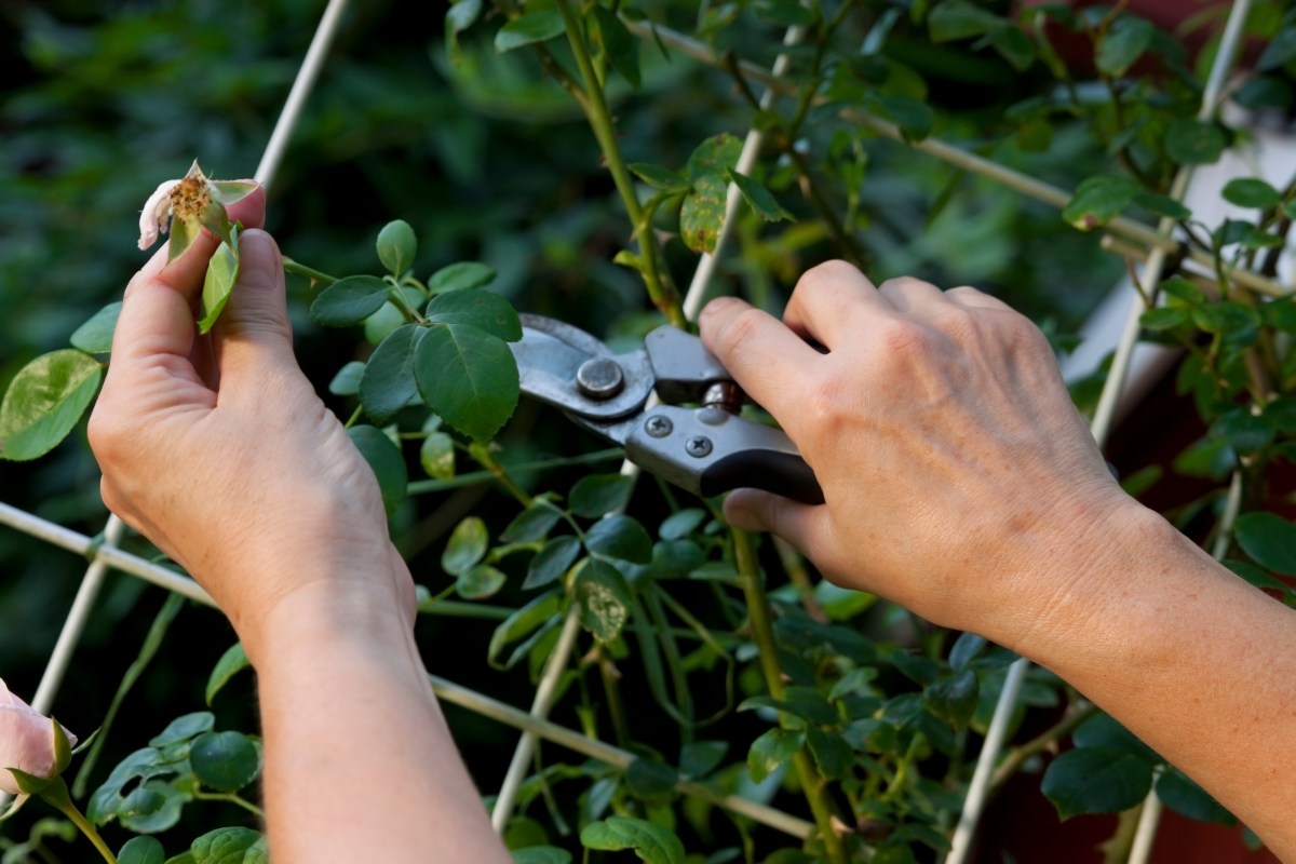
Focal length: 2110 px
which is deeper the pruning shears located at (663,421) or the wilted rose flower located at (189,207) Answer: the pruning shears
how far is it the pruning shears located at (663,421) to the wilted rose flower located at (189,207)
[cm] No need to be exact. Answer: 18 cm
